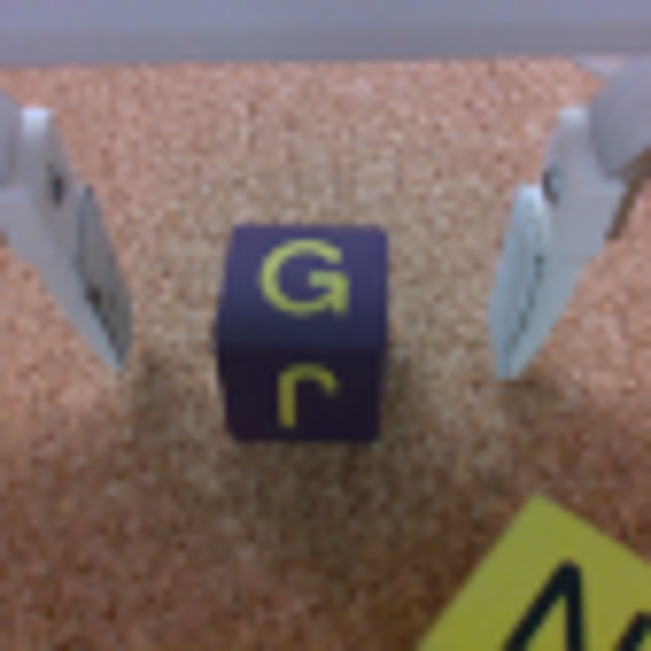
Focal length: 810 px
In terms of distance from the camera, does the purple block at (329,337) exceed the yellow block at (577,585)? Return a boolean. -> True
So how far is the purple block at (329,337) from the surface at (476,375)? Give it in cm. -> Approximately 5 cm
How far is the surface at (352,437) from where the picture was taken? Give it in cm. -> Approximately 17 cm
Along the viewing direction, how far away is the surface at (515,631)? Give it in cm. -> Approximately 11 cm
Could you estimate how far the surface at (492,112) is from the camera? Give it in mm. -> Approximately 255 mm
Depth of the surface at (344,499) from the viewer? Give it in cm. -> Approximately 17 cm
